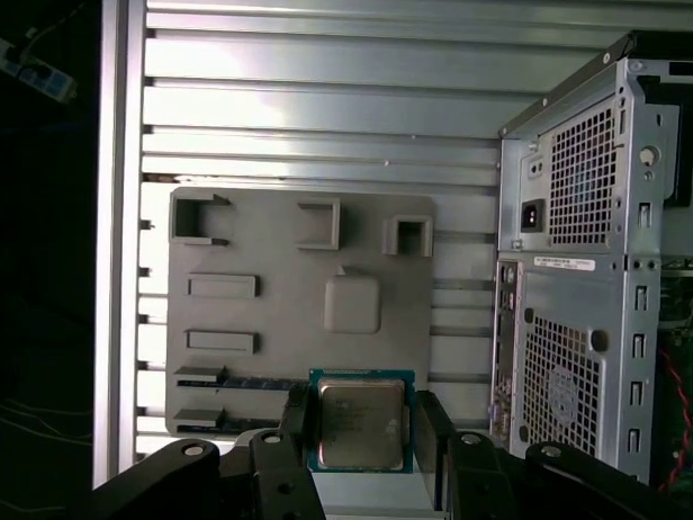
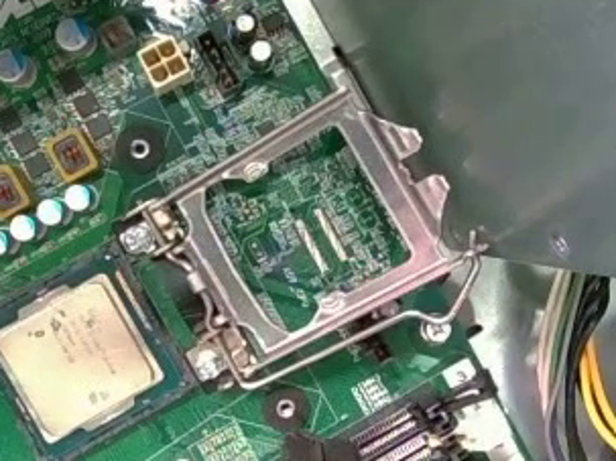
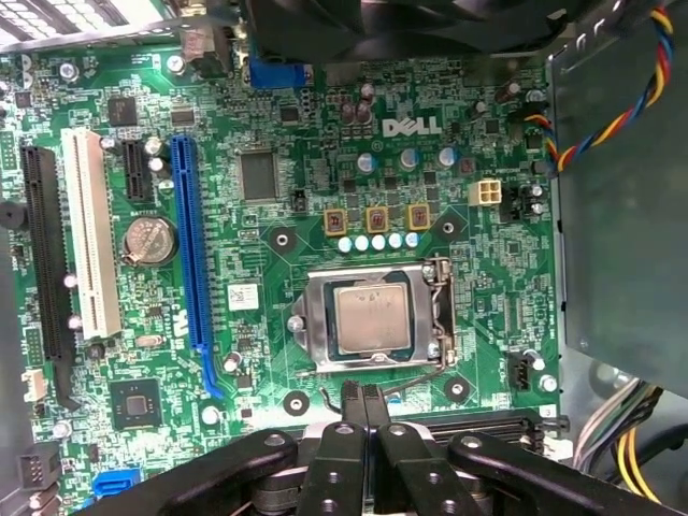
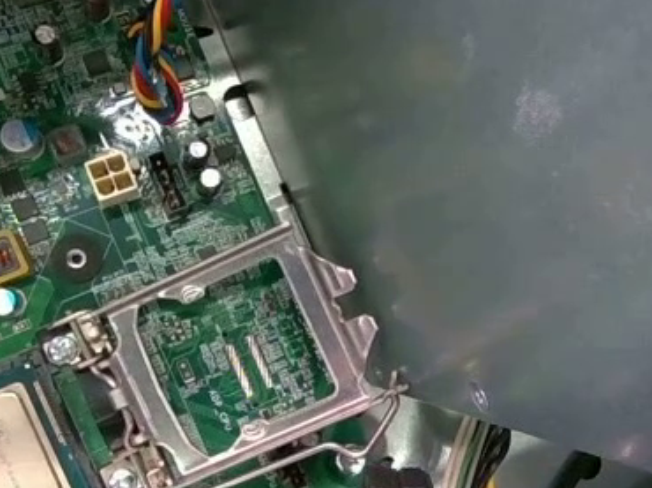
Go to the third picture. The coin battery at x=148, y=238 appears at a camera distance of 7 in.
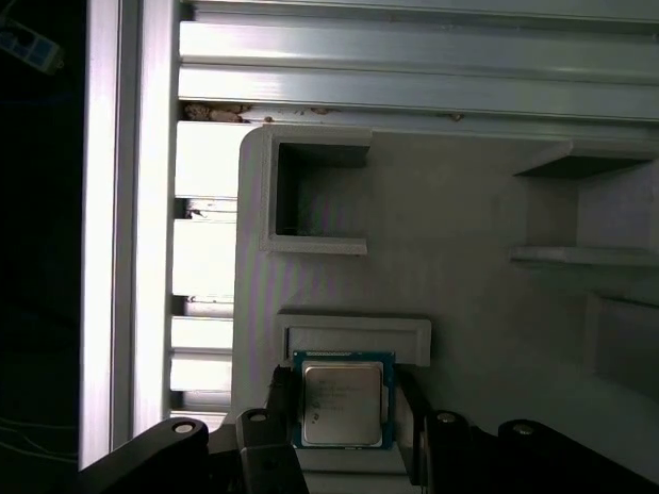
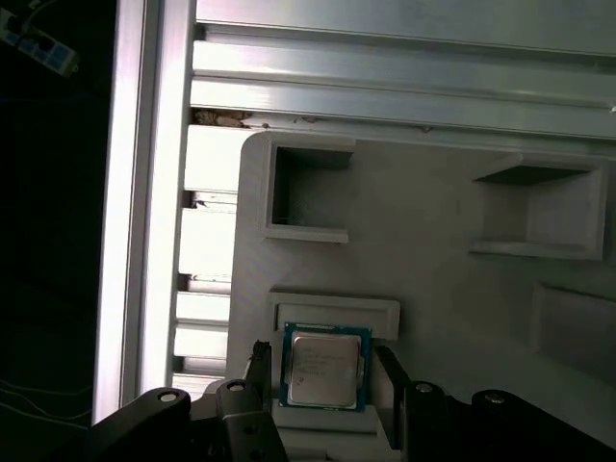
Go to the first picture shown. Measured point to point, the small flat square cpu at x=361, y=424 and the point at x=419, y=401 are 1 in apart.
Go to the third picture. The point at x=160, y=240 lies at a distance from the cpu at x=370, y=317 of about 4 in.
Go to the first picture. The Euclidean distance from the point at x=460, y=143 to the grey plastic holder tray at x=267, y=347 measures 9 in.
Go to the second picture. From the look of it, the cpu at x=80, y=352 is 8 in from the camera.
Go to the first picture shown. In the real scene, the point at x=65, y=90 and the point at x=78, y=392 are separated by 32 in, point to point.
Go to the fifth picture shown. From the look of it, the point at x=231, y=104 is 7 in from the camera.
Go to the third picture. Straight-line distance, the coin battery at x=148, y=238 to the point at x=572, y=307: 8 in.
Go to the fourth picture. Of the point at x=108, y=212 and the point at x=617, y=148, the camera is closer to the point at x=617, y=148.
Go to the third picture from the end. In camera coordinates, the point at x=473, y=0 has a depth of 3 in.
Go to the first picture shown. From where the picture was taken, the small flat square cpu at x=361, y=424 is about 6 in away.
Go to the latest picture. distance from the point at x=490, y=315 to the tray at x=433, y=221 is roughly 2 in
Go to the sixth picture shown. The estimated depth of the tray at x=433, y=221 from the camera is 7 in.
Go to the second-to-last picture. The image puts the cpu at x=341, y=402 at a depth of 6 in.
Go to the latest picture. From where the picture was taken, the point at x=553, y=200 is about 6 in away.
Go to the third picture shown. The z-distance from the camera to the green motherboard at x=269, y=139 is 7 in.
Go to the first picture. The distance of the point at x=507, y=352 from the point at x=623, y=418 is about 5 in.
